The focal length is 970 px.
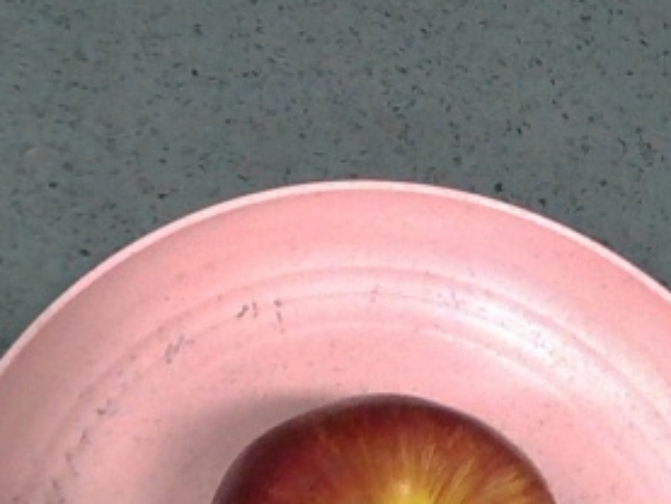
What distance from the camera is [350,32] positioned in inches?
12.81

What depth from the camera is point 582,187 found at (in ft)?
1.028

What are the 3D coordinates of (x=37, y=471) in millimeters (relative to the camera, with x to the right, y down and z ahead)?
(-70, 52, 223)

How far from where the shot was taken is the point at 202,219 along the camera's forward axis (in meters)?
0.246

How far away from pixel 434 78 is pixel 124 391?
0.150 m

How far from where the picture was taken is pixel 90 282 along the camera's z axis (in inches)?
9.12

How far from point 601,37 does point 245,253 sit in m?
0.167

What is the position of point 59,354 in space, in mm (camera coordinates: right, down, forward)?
(-66, 25, 229)

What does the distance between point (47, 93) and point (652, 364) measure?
0.631 feet

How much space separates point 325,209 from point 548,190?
0.088m

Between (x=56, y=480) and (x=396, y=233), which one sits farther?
(x=396, y=233)

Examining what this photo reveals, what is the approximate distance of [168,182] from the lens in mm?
285

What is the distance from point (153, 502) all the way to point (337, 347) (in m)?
0.064

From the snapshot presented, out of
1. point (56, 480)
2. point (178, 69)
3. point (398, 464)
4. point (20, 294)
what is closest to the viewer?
point (398, 464)

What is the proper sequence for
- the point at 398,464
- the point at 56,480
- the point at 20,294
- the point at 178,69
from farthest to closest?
1. the point at 178,69
2. the point at 20,294
3. the point at 56,480
4. the point at 398,464

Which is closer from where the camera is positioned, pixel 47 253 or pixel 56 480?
pixel 56 480

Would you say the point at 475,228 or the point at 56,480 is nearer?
the point at 56,480

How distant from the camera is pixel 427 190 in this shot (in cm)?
26.2

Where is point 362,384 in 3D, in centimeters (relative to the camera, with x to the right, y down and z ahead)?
(0.7, 3.6, 26.0)

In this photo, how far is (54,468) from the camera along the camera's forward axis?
8.90 inches

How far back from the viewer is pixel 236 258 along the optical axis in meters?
0.252

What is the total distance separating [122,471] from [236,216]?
0.070 m

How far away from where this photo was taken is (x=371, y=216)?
10.27 inches
